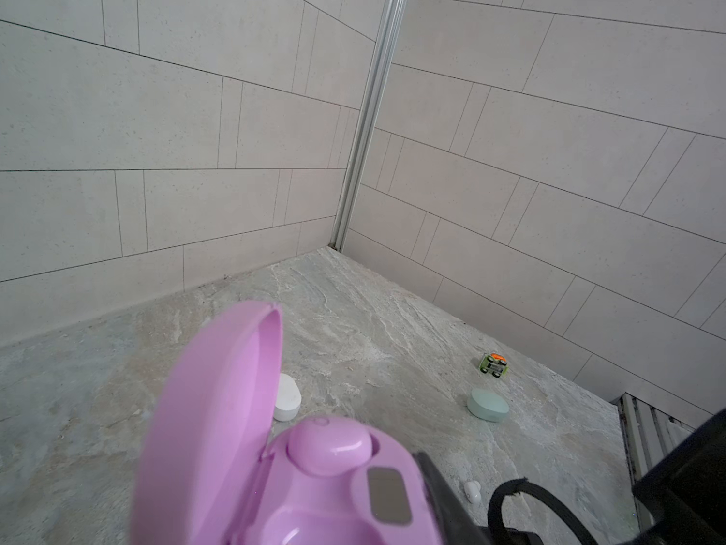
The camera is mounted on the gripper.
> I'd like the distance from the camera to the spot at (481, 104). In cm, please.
Depth: 70.2 cm.
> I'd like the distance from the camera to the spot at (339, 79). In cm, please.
Depth: 71.4 cm.
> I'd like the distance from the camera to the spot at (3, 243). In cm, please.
Depth: 35.3 cm.
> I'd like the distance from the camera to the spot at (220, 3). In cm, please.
Depth: 45.3 cm.
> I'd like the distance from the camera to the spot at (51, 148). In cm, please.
Depth: 35.9 cm.
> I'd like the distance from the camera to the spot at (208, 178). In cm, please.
Depth: 54.8 cm.
